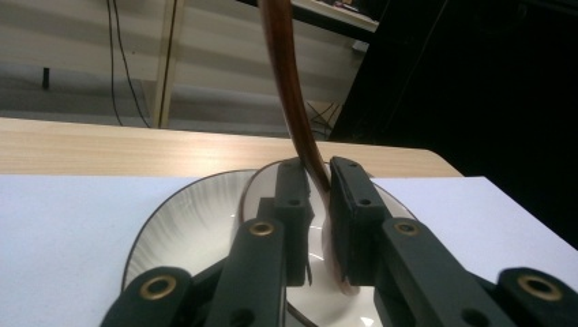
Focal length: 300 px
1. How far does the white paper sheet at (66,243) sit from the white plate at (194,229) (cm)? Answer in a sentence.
Going straight from the white plate at (194,229) to the white paper sheet at (66,243) covers 7 cm.
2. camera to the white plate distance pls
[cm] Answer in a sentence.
The white plate lies at roughly 19 cm from the camera.
